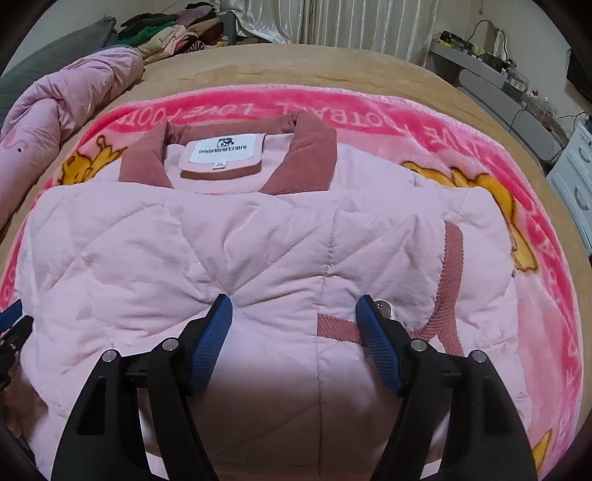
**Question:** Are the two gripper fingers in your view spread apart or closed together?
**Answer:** Spread apart

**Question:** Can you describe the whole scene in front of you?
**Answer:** A pale pink quilted jacket with darker rose trim lies on a bright pink blanket with yellow cartoon figures, over a tan bed covering. Two dark gripper fingers with blue pads reach in over the jacket. Behind are a pile of clothes, a pale curtain and a cluttered grey surface beside the bed.

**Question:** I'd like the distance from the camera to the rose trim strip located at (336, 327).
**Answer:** Approximately 9.9 centimeters

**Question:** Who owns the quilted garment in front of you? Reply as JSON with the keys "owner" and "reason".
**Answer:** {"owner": null, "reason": "I can't tell from the photo who owns the garment."}

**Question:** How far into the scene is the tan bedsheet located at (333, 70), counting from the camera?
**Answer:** Approximately 51.0 centimeters

